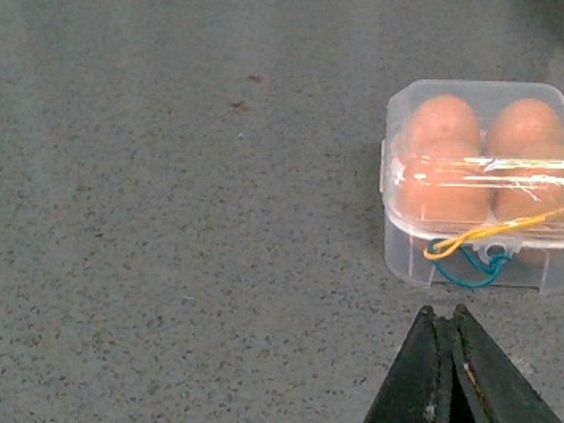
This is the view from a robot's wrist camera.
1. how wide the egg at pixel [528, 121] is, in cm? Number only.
3.6
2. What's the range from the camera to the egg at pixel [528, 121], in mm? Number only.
309
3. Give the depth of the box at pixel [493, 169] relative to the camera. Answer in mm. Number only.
281
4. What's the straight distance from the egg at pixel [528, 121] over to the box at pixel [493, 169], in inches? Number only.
1.7
